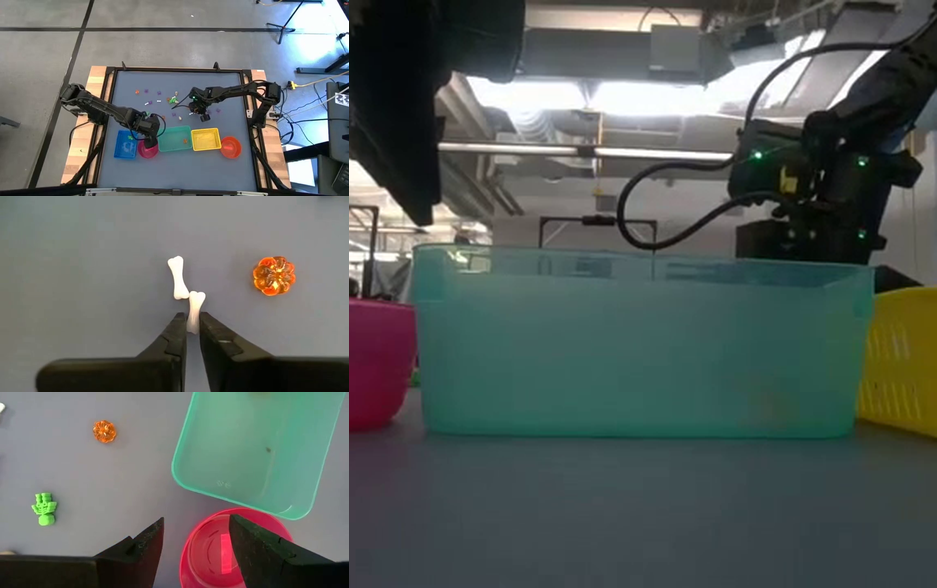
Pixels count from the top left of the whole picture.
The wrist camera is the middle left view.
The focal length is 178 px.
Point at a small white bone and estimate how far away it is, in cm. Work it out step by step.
Pixel: (194, 311)
Opposite edges: (190, 332), (198, 292)
Apparent size = sqrt((198 - 190)^2 + (332 - 292)^2) = 41 px
True size ≈ 2.4 cm
Depth = focal length * true size / apparent size = 178 * 2.4 / 41 = 10.4 cm
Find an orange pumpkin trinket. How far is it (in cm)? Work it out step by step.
Pixel: (275, 276)
Opposite edges: (253, 277), (295, 274)
Apparent size = sqrt((295 - 253)^2 + (277 - 274)^2) = 42 px
True size ≈ 2.4 cm
Depth = focal length * true size / apparent size = 178 * 2.4 / 42 = 10.2 cm
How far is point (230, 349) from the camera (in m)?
0.063
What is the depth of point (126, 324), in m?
0.104
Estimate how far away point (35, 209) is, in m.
0.098
